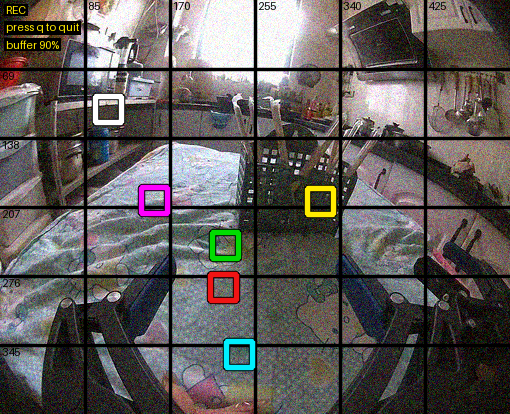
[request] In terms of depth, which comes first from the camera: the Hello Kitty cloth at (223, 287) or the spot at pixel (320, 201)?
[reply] The Hello Kitty cloth at (223, 287).
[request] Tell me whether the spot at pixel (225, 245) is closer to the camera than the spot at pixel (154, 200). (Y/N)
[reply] Y.
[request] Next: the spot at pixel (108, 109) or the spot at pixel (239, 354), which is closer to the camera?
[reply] The spot at pixel (239, 354).
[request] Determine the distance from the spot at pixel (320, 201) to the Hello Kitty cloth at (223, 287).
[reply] Approximately 7.3 inches.
